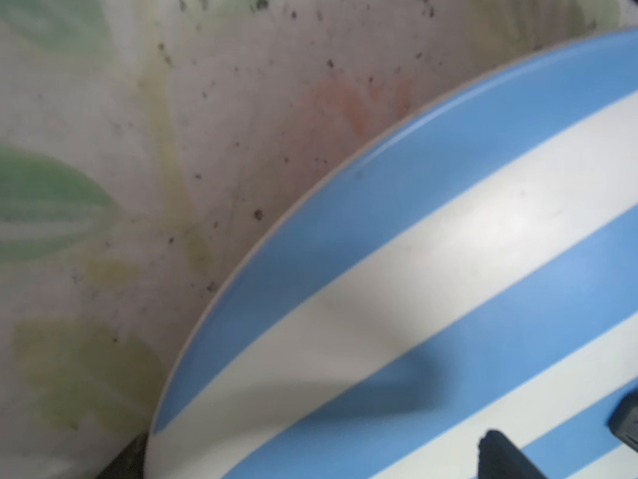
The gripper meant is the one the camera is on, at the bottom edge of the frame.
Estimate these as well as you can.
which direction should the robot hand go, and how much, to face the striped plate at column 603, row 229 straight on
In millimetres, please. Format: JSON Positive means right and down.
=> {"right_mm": 63, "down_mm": -48}
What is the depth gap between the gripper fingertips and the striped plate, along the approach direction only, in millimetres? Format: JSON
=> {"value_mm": 16}
